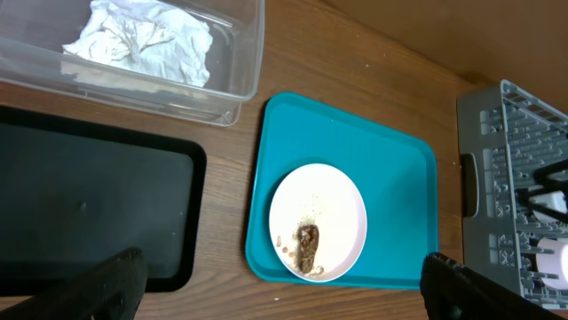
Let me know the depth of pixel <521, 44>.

I'd say 63.3 cm.

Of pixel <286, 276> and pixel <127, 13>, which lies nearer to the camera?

The nearer one is pixel <127, 13>.

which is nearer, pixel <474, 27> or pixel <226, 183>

Pixel <226, 183> is in front.

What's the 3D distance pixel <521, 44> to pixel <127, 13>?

Around 77.8 cm, point to point.

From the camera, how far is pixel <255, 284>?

That's 41.8 cm.

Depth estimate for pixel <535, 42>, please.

62.3 cm from the camera.

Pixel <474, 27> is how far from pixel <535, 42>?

About 15.0 cm, straight-line.

